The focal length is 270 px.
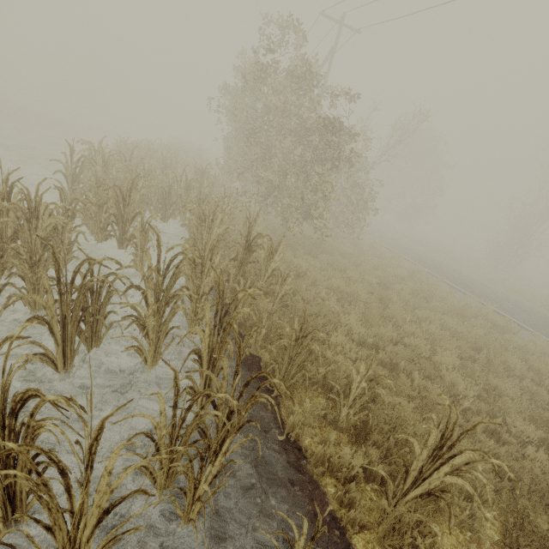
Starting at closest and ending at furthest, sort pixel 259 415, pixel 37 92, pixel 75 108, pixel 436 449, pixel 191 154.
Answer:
pixel 436 449, pixel 259 415, pixel 191 154, pixel 75 108, pixel 37 92

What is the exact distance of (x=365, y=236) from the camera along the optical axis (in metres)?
22.6

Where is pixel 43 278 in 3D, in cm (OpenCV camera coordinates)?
(-229, 4, 271)

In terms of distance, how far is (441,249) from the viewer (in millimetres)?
33250

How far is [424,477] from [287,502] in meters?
1.39

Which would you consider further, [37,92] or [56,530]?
[37,92]

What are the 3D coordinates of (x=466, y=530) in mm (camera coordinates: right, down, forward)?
(2233, 2982, 3197)

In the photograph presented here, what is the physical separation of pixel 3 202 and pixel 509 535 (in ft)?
25.0

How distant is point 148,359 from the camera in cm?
379

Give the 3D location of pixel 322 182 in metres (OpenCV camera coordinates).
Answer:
(1.82, -3.46, 10.29)

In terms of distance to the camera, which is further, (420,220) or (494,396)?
(420,220)

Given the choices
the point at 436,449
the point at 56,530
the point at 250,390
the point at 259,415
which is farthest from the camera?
the point at 250,390

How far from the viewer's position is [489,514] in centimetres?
349

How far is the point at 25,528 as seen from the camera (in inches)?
85.6

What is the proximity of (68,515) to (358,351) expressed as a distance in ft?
15.3

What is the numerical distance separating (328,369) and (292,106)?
9.96 m

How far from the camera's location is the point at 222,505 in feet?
8.89

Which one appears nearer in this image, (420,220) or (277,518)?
(277,518)

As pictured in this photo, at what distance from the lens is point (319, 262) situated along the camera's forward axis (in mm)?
10625

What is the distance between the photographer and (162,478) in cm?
254
